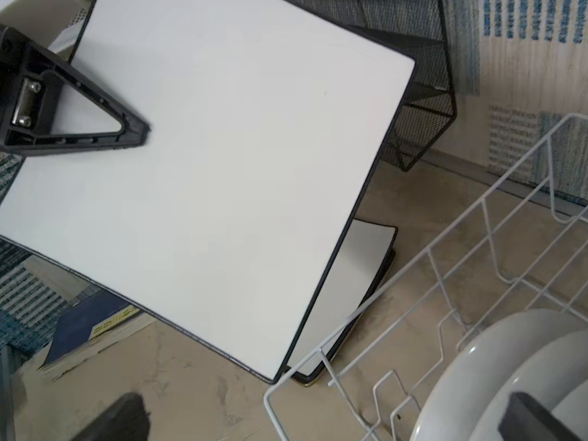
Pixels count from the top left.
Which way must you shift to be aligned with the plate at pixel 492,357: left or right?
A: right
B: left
A
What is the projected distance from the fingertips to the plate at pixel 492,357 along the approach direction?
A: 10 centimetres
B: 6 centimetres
A
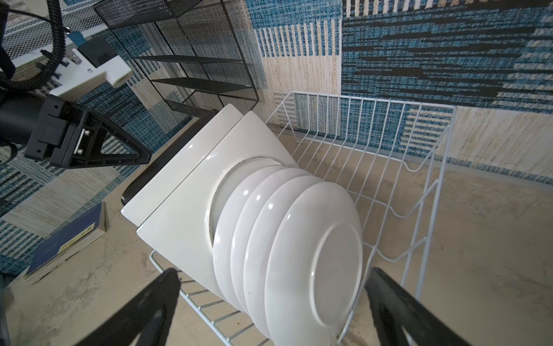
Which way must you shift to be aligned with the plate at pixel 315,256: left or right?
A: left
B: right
B
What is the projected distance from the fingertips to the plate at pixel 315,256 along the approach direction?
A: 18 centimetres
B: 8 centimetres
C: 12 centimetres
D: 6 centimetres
B
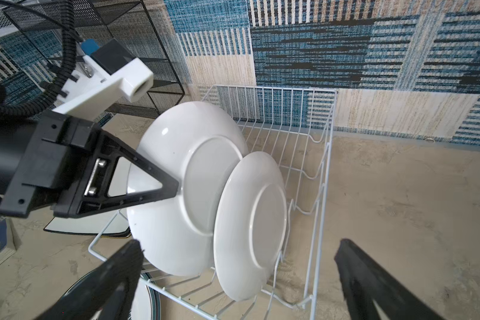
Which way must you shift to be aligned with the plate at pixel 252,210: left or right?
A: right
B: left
A
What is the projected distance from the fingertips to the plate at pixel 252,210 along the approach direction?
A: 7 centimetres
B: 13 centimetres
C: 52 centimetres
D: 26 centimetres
B
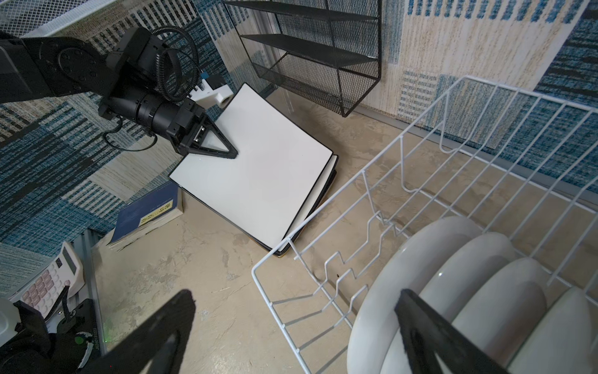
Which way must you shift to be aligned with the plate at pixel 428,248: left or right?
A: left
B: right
B
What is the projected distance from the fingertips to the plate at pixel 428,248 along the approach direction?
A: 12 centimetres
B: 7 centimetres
B
